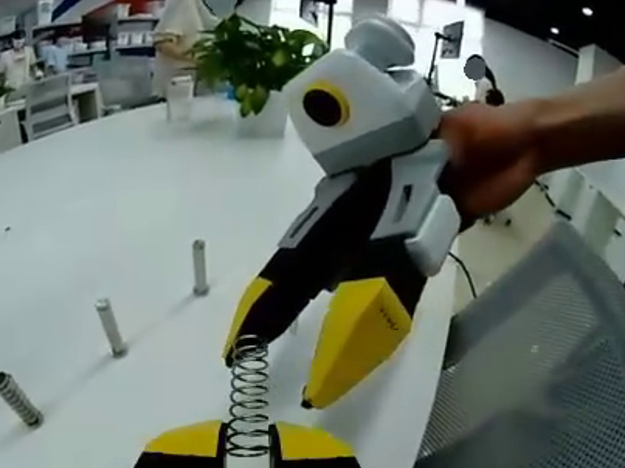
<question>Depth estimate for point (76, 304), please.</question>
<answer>About 25.8 cm from the camera.</answer>
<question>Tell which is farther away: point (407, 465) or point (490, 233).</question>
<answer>Point (490, 233), by depth.</answer>
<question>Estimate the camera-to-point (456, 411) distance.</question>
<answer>It's 27.9 cm away.</answer>
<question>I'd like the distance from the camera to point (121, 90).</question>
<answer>Depth: 219.2 cm.</answer>
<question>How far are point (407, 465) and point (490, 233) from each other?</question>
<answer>~274.7 cm</answer>
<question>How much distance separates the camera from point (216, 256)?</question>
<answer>36.3 cm.</answer>
